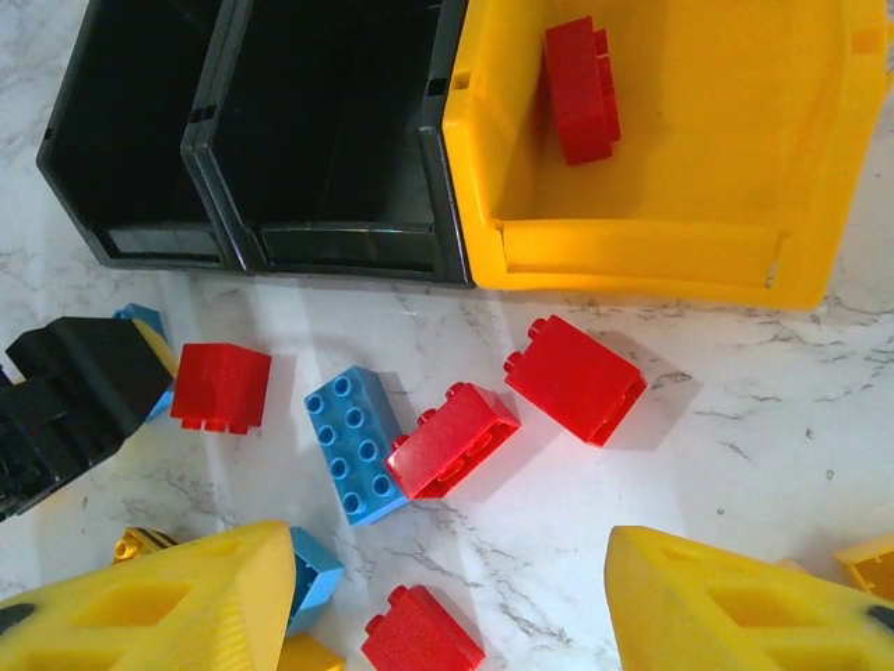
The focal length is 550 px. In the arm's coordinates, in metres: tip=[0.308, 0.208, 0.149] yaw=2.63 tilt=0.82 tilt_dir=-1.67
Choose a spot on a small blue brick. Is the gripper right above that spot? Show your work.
Small blue brick: at (352, 415)
Going straight down, the gripper lands at: (593, 530)
Offset right in the picture ≈ -0.097 m
Offset up in the picture ≈ 0.048 m
Picture right, in the arm's axes = (cos(yaw), sin(yaw)) = (cos(2.63), sin(2.63)) = (-0.872, 0.490)
Picture up, in the arm's axes = (-sin(yaw), cos(yaw)) = (-0.490, -0.872)
Move = offset right × picture right + offset up × picture up = -0.097 × (-0.872, 0.490) + 0.048 × (-0.490, -0.872) = (0.061, -0.089) m
Goal = tip + move = (0.308, 0.208) + (0.061, -0.089) = (0.369, 0.119) m
Distance to move = √(0.061² + (-0.089)²) = 0.108 m
Lined up (within 0.02 m)? 0.108 ≥ 0.02, so no
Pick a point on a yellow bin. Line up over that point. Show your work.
Yellow bin: at (752, 98)
Going straight down, the gripper lands at: (593, 530)
Offset right in the picture ≈ 0.079 m
Offset up in the picture ≈ 0.168 m
Picture right, in the arm's axes = (cos(yaw), sin(yaw)) = (cos(2.63), sin(2.63)) = (-0.872, 0.490)
Picture up, in the arm's axes = (-sin(yaw), cos(yaw)) = (-0.490, -0.872)
Move = offset right × picture right + offset up × picture up = 0.079 × (-0.872, 0.490) + 0.168 × (-0.490, -0.872) = (-0.151, -0.108) m
Goal = tip + move = (0.308, 0.208) + (-0.151, -0.108) = (0.157, 0.100) m
Distance to move = √((-0.151)² + (-0.108)²) = 0.186 m
Already lined up (within 0.02 m)? 0.186 ≥ 0.02, so no
